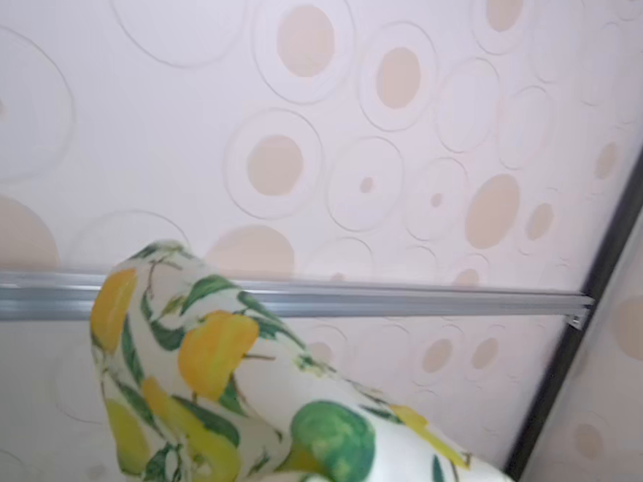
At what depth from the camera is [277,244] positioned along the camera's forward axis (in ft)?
1.702

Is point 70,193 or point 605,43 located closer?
point 70,193

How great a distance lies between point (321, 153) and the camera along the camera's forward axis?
19.79 inches

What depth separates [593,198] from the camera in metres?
0.768

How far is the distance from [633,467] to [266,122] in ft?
2.655

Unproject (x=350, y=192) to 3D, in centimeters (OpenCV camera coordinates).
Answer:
(3.5, -4.9, 53.7)

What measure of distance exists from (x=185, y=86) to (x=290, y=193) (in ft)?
0.447

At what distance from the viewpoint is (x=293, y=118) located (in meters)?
0.474

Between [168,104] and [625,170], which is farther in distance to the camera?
[625,170]

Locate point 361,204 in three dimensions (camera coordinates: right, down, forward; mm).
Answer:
(48, -37, 550)

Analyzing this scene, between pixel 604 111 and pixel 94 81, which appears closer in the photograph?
pixel 94 81

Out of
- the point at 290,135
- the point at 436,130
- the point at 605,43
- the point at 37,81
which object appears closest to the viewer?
the point at 37,81

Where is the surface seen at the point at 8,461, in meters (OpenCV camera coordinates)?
(-0.285, 0.192, 0.485)

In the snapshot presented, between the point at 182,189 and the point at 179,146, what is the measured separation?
36 millimetres

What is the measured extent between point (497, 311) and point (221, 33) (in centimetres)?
54.1

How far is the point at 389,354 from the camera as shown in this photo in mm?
678

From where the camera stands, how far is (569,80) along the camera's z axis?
0.636 metres

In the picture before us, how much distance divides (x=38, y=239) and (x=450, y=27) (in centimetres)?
43.0

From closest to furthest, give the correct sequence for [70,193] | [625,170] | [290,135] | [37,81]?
[37,81] → [70,193] → [290,135] → [625,170]

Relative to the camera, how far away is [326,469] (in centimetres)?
8.1

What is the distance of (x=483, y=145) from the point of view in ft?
1.988

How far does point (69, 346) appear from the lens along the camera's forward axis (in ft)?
1.545

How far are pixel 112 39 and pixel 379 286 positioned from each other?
368mm
